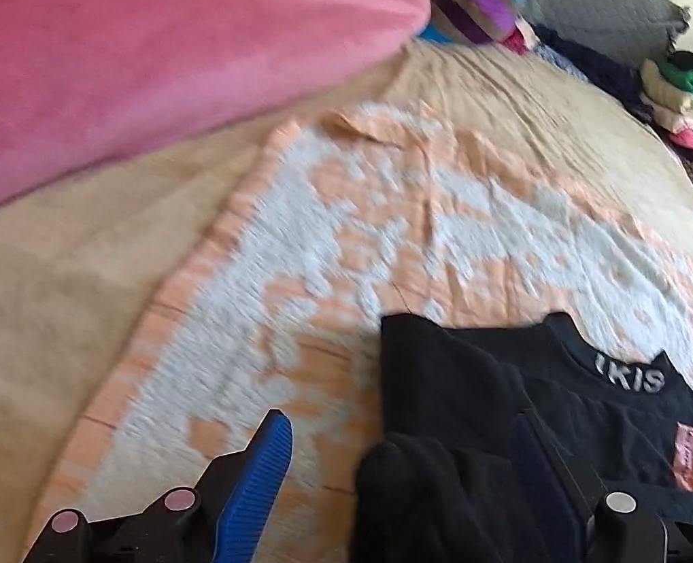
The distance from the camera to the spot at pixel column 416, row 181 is 387 mm.
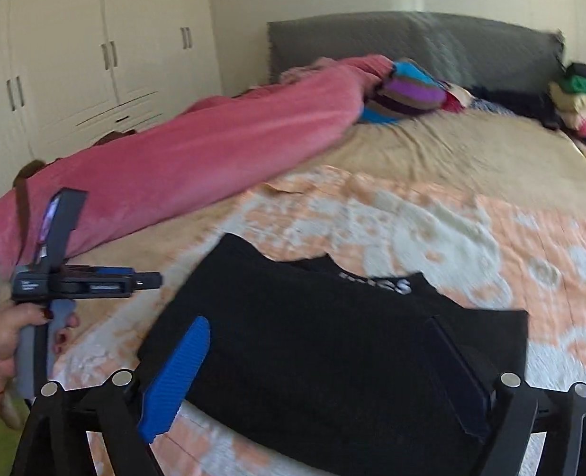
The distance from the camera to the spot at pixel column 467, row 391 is 65 mm.
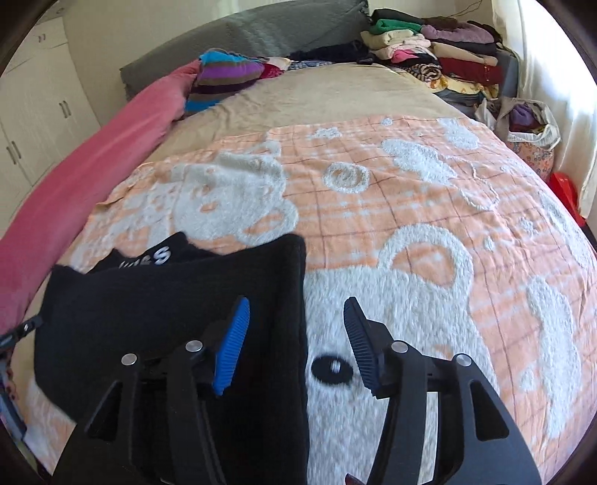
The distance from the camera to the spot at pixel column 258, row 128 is 480 mm.
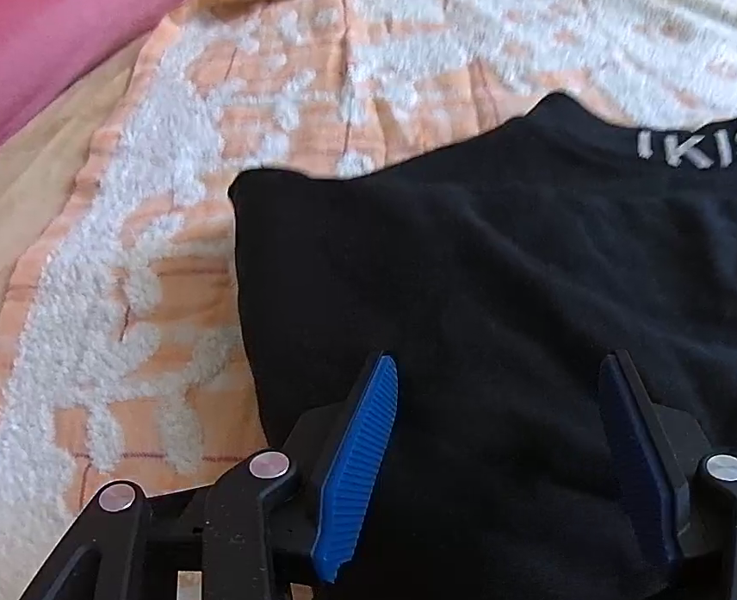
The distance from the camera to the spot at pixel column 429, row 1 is 343 mm.
